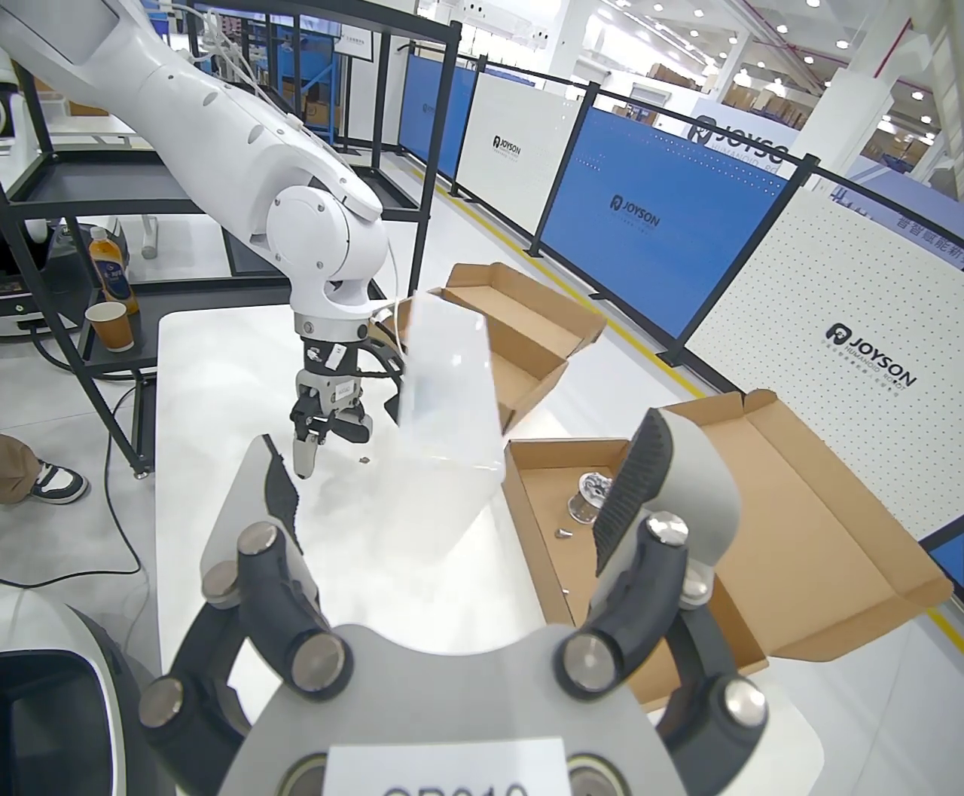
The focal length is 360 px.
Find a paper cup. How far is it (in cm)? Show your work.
Position in the image: (105, 324)
Endpoints: (104, 302), (115, 352)
Span in the image = sqrt((115 - 104)^2 + (352 - 302)^2) = 51 px
Physical span: about 11.3 cm
Depth = focal length * physical span / span in the image = 360 * 11.3 / 51 = 79.8 cm
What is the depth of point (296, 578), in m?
0.074
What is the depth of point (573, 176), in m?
2.365
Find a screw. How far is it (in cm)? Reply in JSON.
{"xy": [559, 531], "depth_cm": 47.4}
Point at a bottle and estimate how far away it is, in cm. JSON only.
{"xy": [109, 268], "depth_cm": 80.4}
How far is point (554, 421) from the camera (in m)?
0.640
